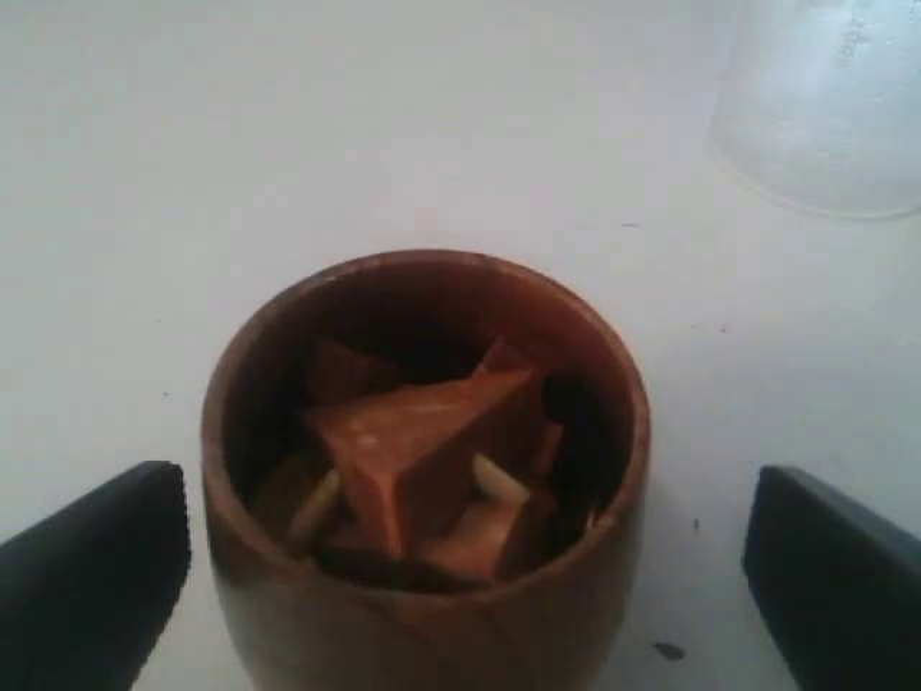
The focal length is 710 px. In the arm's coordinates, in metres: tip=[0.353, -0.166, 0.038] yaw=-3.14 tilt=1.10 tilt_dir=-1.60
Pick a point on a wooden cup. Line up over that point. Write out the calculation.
Wooden cup: at (432, 605)
Where the gripper would land: (468, 502)
Error right in the picture ≈ -0.006 m
Error up in the picture ≈ -0.025 m
Picture right, in the arm's axes = (cos(yaw), sin(yaw)) = (cos(-3.14), sin(-3.14)) = (-1.000, -0.002)
Picture up, in the arm's axes = (-sin(yaw), cos(yaw)) = (0.002, -1.000)
Move = error right × picture right + error up × picture up = -0.006 × (-1.000, -0.002) + (-0.025) × (0.002, -1.000) = (0.006, 0.025) m
New position = tip + move = (0.353, -0.166) + (0.006, 0.025) = (0.359, -0.141) m
Length of the move = √(0.006² + 0.025²) = 0.026 m
Lined up already (within 0.02 m)? 0.026 ≥ 0.02, so no
